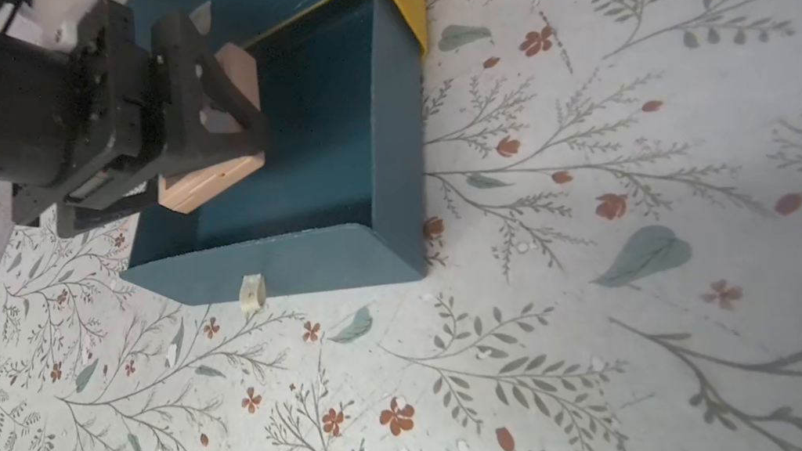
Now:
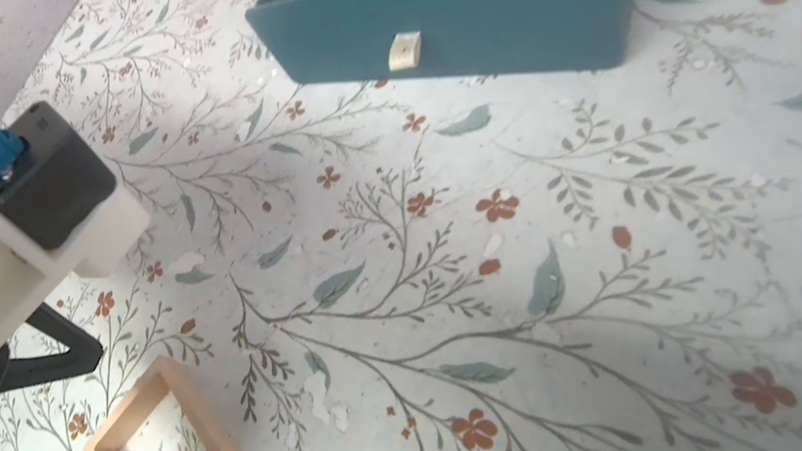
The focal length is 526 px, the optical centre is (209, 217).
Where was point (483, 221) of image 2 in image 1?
[389, 436]
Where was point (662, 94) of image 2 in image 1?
[501, 281]
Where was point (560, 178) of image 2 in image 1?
[441, 380]
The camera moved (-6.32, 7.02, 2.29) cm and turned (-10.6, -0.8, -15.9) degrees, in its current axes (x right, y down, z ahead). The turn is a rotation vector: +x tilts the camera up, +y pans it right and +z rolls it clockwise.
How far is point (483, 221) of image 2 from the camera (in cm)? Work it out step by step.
Same point in image 1: (389, 436)
Lens distortion: small, but non-square pixels can throw off triangulation
Estimated depth ≈ 25.0 cm
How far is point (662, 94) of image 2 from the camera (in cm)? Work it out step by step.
Same point in image 1: (501, 281)
Lens distortion: small, but non-square pixels can throw off triangulation
Estimated depth ≈ 23.1 cm
